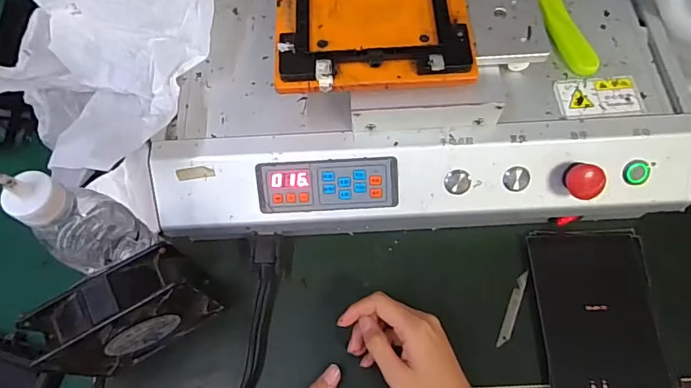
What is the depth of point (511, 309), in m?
0.428
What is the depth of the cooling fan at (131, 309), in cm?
38.8
